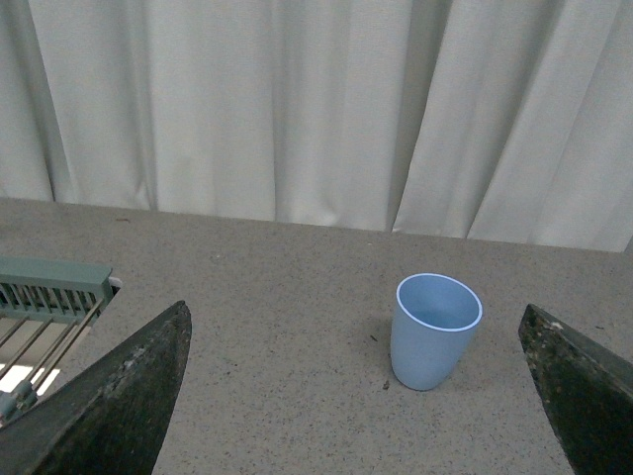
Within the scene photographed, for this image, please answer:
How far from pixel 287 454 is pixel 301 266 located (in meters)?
0.271

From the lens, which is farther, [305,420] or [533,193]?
[533,193]

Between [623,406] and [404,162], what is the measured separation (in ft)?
1.841

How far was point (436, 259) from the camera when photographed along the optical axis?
1.965 feet

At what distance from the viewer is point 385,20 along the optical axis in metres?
0.490

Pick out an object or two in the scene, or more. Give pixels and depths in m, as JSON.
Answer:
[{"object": "grey-green dish rack", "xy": [50, 297], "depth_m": 0.496}]

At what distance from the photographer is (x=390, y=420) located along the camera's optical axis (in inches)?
14.68

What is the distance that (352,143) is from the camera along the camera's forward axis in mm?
583

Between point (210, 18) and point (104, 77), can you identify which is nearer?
point (210, 18)

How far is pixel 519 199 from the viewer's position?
23.49 inches

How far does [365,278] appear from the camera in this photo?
1.809ft

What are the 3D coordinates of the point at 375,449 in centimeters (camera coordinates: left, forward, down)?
(-5.3, 34.7, 18.3)

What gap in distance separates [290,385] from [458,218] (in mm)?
398

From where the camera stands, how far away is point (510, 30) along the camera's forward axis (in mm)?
491

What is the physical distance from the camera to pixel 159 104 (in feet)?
1.875

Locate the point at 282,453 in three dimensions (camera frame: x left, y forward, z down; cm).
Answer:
(2.9, 33.9, 18.2)

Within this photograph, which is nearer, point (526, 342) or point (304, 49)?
point (526, 342)

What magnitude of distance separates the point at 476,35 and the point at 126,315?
0.551m
